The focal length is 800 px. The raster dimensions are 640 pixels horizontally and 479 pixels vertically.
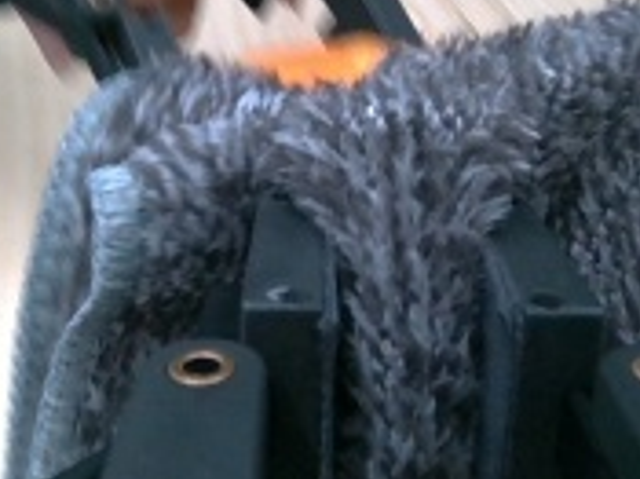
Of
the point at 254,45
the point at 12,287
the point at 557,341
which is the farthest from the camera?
the point at 254,45

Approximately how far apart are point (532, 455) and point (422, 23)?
1.245ft

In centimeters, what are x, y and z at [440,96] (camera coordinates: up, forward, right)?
(1.6, 8.7, 1.3)

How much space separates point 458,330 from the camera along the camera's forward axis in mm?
83

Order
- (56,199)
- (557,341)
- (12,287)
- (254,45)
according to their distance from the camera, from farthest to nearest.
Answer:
(254,45) → (12,287) → (56,199) → (557,341)

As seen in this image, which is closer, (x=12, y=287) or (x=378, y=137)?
(x=378, y=137)

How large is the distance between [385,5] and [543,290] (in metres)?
0.116

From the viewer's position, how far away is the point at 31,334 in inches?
3.84

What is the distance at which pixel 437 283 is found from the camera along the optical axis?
82 mm

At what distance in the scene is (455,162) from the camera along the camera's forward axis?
0.085 m

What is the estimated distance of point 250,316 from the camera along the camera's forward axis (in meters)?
0.072

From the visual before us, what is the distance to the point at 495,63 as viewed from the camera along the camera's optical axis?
9.1 cm

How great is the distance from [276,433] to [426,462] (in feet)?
0.056

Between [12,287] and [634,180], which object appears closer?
[634,180]

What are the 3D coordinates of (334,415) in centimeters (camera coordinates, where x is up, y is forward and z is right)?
(-1.8, 8.2, 0.1)

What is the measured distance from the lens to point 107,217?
8.3 centimetres

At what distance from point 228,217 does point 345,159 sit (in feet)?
0.047

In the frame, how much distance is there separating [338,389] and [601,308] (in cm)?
2.7

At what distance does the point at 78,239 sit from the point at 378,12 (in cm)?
10.6

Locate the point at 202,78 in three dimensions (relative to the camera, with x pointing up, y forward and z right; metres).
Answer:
(0.020, 0.095, -0.014)

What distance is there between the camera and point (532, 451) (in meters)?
0.076

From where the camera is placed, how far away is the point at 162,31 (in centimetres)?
15.3
